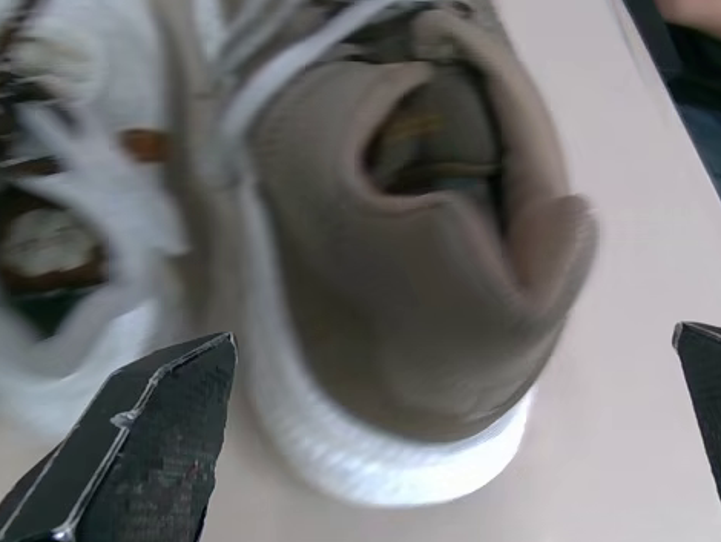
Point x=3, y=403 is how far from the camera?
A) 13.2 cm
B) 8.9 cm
A)

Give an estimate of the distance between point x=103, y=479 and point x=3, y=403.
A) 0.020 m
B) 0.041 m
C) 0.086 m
C)

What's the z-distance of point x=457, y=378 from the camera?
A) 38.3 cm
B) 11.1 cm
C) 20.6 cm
B)

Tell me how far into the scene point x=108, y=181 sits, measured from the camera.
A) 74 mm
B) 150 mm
B)

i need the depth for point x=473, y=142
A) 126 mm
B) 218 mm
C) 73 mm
A)

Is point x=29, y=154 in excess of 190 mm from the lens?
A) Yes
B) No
B)

